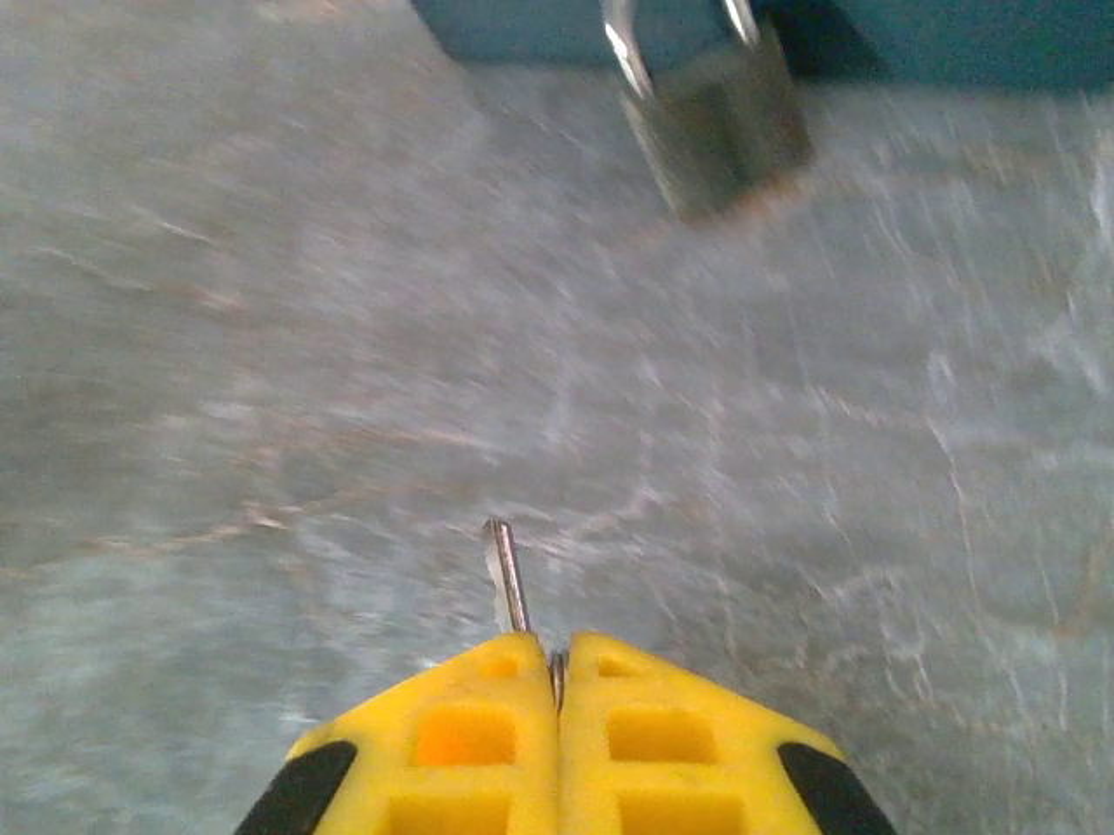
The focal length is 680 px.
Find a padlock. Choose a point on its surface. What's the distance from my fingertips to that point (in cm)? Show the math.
Where the fingertips would meet: pixel (566, 667), depth ≈ 9.3 cm
Padlock: pixel (718, 122), depth ≈ 13.7 cm
Forward = object depth - fingertip depth = 13.7 - 9.3 = 4.4 cm
Right of the fingertips ≈ 3.1 cm
Down from the fingertips ≈ -9.4 cm
Distance = sqrt(forward^2 + right^2 + down^2) = sqrt(4.4^2 + 3.1^2 + (-9.4)^2) = 10.8 cm
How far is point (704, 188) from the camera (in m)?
0.147
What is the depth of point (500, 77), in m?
0.185
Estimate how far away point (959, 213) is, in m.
0.137
